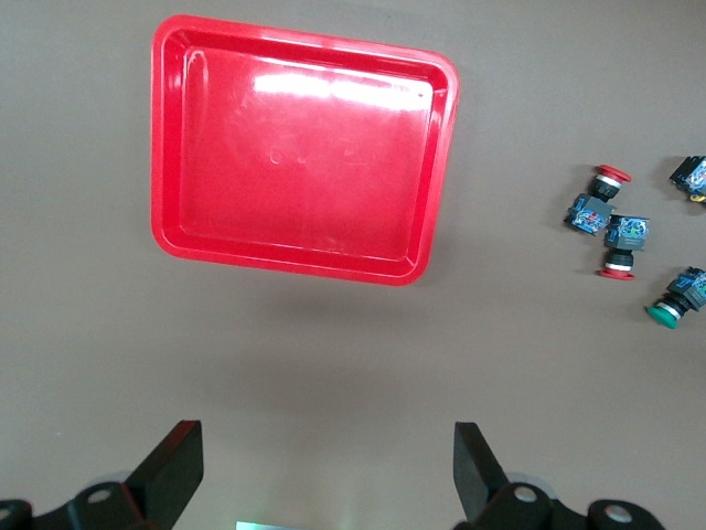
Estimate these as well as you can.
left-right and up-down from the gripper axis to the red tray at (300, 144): left by 2 inches, then up by 7 inches
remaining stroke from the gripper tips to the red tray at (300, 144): 14 inches
